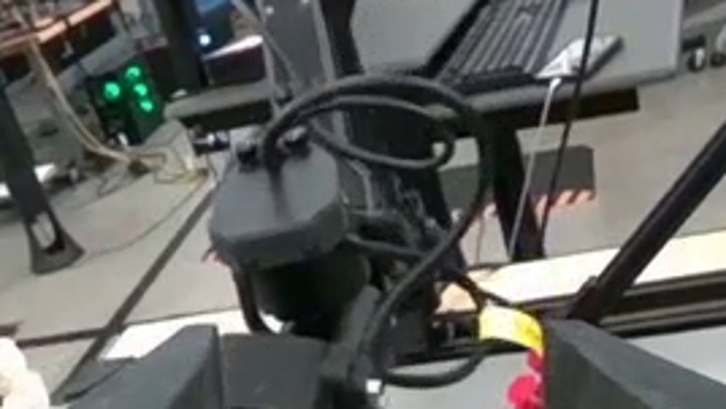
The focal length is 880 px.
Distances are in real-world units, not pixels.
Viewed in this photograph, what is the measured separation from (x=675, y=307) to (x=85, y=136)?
16.009 ft

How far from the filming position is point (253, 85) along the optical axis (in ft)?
4.84

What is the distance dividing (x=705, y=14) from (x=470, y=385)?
3773 mm

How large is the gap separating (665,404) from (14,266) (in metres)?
4.43

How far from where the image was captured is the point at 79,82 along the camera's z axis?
17.774ft

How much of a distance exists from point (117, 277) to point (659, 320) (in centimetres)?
322.0

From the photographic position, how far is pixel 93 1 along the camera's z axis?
5534mm

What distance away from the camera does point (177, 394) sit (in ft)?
0.27

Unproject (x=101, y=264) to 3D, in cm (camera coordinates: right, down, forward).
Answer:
(-118.3, 26.9, 388.9)

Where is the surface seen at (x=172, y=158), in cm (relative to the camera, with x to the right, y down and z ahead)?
(-111.4, -26.6, 503.9)

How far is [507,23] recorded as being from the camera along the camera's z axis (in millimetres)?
1556

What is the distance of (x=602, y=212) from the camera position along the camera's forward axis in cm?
298.5

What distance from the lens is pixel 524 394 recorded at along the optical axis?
0.71m

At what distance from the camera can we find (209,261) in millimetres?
3609

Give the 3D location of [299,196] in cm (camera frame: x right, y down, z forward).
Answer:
(-2.7, -0.3, 36.6)

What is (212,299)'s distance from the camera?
327.5 centimetres

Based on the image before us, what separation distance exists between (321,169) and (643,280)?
551 millimetres

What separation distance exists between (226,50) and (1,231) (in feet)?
12.09
